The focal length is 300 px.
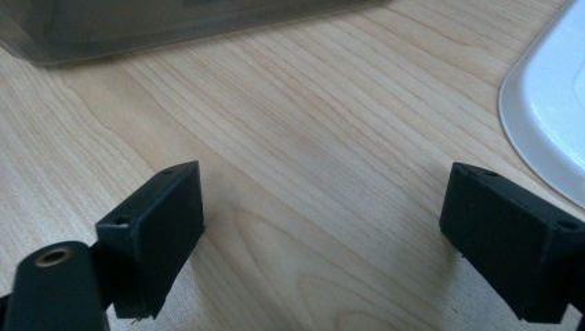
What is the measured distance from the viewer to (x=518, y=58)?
136 millimetres

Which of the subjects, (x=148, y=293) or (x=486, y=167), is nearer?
(x=148, y=293)

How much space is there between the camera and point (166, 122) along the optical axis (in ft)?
0.397

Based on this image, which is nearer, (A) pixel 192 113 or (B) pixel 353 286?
(B) pixel 353 286

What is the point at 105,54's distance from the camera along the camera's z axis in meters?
0.138

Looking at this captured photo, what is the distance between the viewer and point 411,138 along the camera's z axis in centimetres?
11.6

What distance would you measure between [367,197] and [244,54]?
0.281ft

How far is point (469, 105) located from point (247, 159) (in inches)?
3.70

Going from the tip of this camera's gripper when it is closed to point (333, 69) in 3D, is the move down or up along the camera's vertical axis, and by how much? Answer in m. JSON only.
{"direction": "up", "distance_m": 0.049}

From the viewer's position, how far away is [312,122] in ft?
0.395

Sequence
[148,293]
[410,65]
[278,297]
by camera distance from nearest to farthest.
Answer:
1. [148,293]
2. [278,297]
3. [410,65]

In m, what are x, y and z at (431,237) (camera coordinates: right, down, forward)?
(0.046, 0.024, 0.099)

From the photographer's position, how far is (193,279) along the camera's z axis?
9.3 centimetres

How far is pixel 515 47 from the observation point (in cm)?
14.0

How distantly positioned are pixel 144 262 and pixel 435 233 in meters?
0.087

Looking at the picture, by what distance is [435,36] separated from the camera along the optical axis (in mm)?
143

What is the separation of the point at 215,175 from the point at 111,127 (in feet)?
0.164

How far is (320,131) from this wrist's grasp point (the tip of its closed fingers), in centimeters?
2.1

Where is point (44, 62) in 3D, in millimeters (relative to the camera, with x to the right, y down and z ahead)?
(-113, -47, 136)

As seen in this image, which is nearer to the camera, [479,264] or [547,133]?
[479,264]

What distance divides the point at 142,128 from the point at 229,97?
0.121ft

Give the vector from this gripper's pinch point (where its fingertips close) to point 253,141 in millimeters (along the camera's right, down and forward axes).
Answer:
(-24, -16, 4)

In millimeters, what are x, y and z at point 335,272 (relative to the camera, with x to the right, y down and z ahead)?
(14, 34, 94)

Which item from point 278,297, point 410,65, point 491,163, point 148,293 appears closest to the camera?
point 148,293

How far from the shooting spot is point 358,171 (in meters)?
0.110

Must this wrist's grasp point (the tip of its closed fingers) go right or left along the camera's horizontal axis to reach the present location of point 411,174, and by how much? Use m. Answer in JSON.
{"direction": "right", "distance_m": 0.035}

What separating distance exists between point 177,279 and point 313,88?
89 mm
